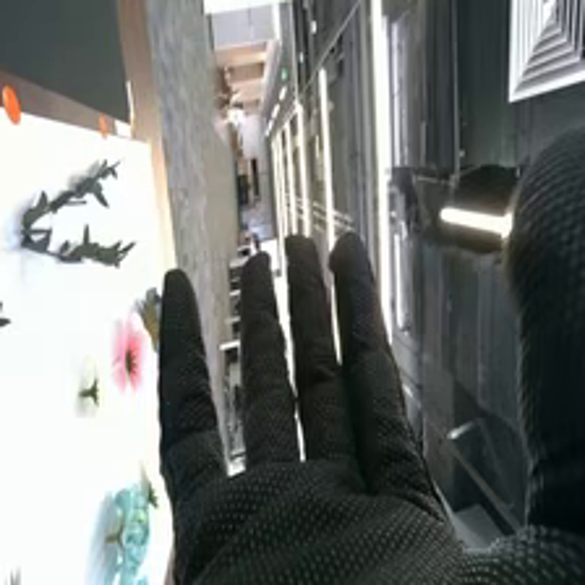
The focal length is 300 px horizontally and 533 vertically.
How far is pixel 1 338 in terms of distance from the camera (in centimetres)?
17.7

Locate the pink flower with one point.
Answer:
(129, 353)
